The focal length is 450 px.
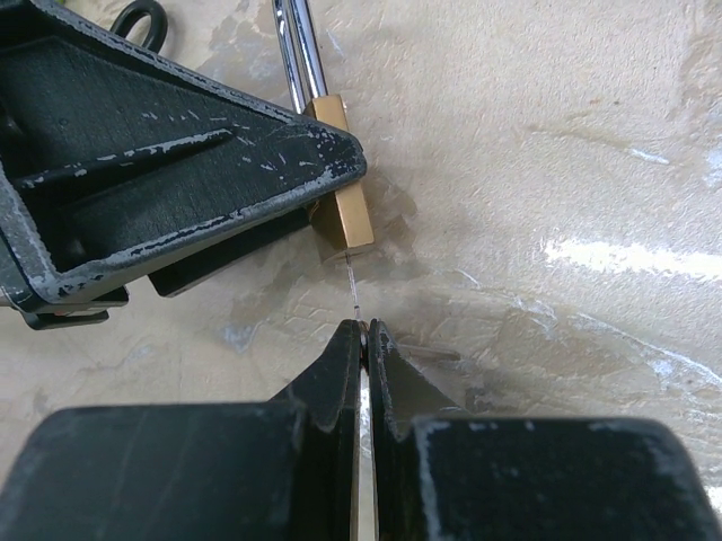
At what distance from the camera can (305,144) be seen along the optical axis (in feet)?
0.39

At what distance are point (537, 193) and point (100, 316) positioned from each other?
152mm

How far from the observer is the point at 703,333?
12.8 centimetres

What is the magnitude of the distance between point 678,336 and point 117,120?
164 millimetres

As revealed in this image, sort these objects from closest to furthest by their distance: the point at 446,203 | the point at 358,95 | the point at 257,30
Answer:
the point at 446,203
the point at 358,95
the point at 257,30

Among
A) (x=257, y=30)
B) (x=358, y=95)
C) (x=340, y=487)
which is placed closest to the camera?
(x=340, y=487)

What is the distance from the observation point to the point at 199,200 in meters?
0.11

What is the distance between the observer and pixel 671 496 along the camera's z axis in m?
0.03

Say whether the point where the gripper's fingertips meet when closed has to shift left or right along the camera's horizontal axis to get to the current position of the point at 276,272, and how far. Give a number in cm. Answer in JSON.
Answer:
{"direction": "left", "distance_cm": 4.0}

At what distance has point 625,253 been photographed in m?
0.14

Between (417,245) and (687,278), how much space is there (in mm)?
87

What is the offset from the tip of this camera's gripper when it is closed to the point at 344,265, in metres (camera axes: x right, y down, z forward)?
(-0.009, -0.023, 0.034)

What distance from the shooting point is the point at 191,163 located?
11.0cm

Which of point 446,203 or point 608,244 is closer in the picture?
point 608,244

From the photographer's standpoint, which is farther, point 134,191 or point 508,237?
point 508,237

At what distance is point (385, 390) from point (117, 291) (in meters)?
0.09

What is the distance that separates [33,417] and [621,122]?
1.139ft

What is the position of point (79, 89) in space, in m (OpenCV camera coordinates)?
(-0.069, -0.044, 0.103)

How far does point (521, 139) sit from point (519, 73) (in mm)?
25

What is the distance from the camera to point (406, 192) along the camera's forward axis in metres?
0.17

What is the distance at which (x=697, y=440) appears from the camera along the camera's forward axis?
4.95 inches

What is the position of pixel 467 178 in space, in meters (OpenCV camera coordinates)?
(0.036, -0.036, 0.163)

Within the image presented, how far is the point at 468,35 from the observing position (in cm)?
16.8

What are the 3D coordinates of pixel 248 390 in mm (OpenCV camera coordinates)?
(-55, 51, 199)

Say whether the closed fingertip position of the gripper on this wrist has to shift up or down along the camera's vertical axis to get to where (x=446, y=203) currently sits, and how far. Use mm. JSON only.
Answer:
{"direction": "up", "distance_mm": 46}

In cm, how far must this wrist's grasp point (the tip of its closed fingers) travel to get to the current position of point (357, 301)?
3.1

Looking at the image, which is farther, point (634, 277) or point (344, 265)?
point (344, 265)
